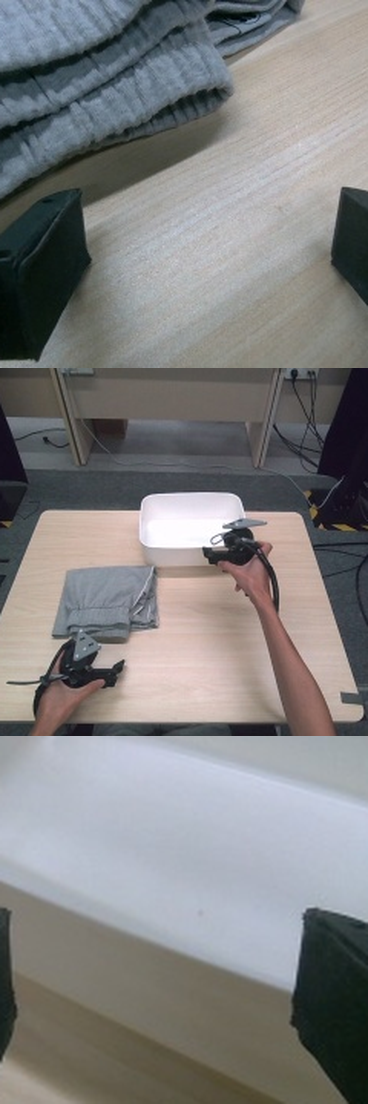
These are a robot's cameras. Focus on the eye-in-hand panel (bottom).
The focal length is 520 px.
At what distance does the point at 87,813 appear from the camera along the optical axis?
0.958ft

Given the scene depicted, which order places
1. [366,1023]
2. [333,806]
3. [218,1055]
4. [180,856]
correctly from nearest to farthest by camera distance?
[366,1023], [218,1055], [180,856], [333,806]

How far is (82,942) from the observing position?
15.9cm

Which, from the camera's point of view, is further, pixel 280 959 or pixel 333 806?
pixel 333 806

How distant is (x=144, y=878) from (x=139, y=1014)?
9.9 cm

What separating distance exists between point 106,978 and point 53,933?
2.4 cm

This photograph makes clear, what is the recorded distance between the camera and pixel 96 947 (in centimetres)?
15.7

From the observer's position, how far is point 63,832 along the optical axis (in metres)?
0.283

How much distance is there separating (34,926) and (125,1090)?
0.080 metres

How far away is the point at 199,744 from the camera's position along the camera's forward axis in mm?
331

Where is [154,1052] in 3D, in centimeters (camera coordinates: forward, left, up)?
(21.2, 1.3, -5.4)

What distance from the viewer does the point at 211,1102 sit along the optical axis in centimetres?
20.3

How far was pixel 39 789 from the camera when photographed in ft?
0.991

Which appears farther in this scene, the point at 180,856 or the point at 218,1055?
the point at 180,856

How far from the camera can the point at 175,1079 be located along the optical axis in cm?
20.7

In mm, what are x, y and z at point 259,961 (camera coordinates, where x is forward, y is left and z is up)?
(242, -33, -19)

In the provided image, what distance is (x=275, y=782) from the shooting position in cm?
31.6

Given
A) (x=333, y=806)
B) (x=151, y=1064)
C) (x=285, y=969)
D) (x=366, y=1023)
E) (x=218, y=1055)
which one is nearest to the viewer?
(x=366, y=1023)

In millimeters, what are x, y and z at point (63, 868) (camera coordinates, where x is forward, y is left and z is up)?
(267, 64, 27)

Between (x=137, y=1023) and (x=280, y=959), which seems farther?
(x=280, y=959)

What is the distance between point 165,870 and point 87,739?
4.91 inches

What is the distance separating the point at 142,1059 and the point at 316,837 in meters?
0.155
